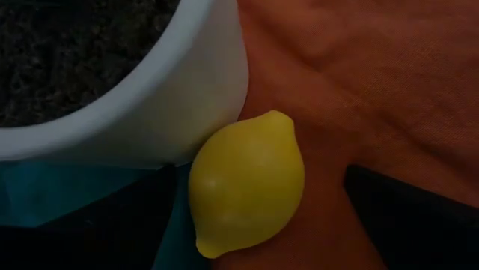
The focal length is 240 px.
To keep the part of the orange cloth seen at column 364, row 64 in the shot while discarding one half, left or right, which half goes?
Left.

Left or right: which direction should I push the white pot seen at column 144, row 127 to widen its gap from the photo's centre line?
Left.

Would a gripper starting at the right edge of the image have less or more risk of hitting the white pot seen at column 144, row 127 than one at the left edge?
Less.

